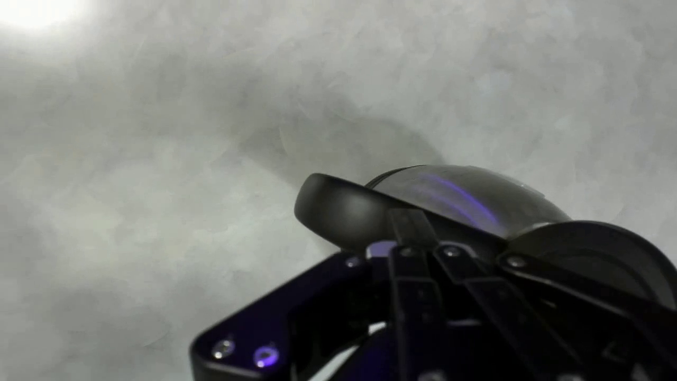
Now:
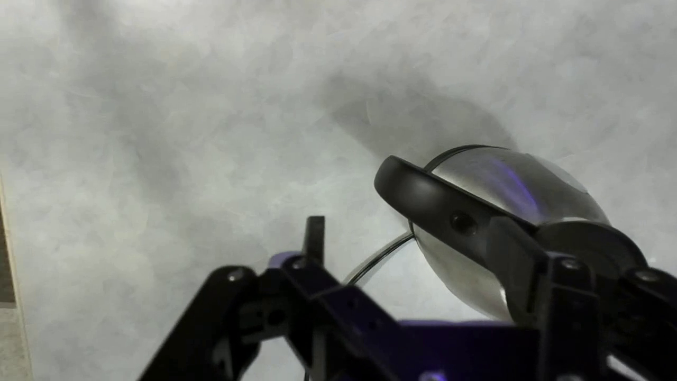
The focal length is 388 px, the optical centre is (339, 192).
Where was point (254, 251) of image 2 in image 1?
[153, 327]
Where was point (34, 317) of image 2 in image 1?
out of view
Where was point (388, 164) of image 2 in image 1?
[310, 184]
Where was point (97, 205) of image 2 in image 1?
out of view
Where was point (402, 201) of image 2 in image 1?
[333, 227]
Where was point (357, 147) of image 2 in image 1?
[274, 181]
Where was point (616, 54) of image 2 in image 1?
[529, 66]
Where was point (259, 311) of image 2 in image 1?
on the gripper
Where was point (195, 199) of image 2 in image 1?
[66, 268]
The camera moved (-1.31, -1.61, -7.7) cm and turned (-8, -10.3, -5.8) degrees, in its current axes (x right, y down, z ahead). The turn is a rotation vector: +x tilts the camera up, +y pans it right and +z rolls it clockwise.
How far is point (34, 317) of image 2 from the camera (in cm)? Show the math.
Same point in image 1: out of view, so can't triangulate
Depth ≈ 57.2 cm
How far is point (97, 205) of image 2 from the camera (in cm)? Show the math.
Same point in image 1: out of view, so can't triangulate
Depth ≈ 53.5 cm
